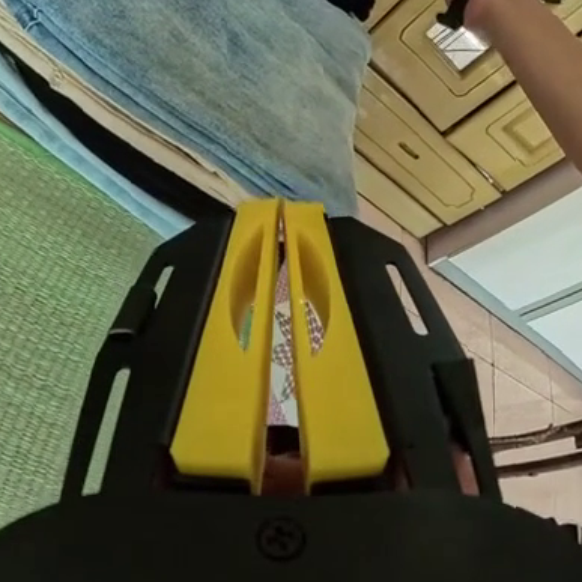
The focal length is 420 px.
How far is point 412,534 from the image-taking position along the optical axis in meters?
0.053

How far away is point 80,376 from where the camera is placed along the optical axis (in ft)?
0.841

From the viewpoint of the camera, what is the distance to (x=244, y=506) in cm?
5.7

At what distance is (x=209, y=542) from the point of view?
0.173ft

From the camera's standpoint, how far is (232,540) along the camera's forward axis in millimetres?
53

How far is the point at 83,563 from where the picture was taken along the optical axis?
49 millimetres

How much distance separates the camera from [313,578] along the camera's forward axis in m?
0.050

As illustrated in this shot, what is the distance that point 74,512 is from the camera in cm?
5.4

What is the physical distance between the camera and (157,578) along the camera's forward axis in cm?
4.9
